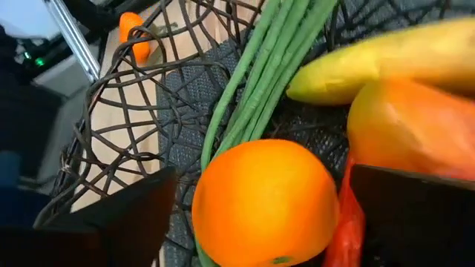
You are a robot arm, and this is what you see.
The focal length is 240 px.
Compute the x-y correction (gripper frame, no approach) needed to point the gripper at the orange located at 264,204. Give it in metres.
Left 0.000 m and down 0.014 m.
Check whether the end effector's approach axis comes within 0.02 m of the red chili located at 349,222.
No.
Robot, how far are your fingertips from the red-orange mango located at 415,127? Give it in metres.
0.071 m.
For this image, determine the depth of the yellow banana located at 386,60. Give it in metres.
0.132 m.
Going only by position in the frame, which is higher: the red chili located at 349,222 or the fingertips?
The fingertips.
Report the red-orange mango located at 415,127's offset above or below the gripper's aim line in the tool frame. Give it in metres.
Up 0.020 m.
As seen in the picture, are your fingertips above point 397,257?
Yes.
